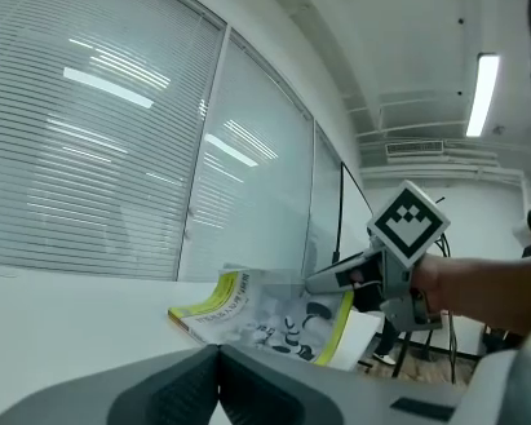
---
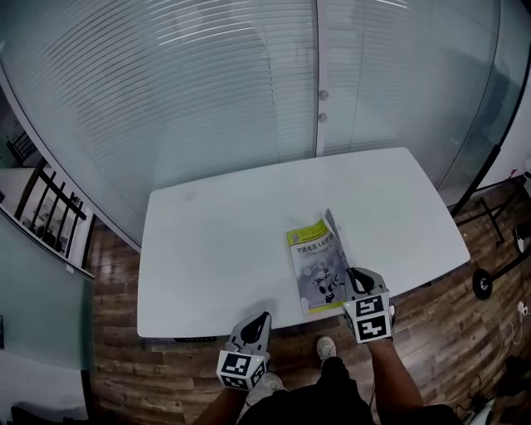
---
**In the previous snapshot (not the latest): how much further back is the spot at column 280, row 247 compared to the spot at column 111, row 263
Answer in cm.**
77.3

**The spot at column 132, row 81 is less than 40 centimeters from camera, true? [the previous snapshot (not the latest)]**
no

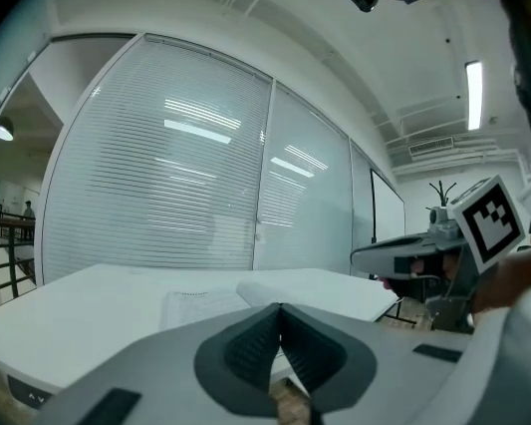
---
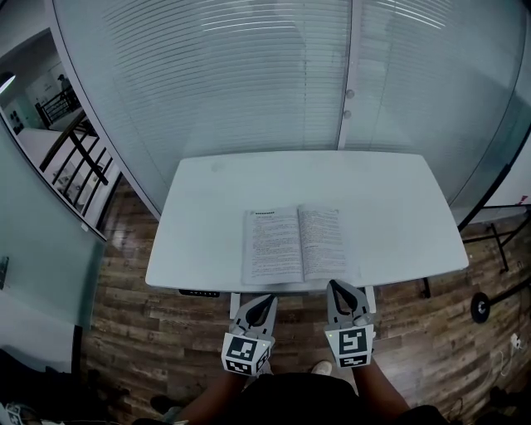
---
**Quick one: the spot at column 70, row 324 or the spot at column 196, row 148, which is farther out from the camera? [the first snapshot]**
spot at column 196, row 148

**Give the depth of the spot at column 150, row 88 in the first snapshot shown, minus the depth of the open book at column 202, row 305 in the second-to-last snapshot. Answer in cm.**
31.0

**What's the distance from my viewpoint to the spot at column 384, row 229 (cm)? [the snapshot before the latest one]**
102.7

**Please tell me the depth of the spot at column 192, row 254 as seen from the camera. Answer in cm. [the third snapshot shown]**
64.2

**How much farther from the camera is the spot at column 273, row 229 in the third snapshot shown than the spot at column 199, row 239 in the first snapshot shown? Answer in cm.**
13.2

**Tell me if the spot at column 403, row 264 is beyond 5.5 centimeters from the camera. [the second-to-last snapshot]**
yes

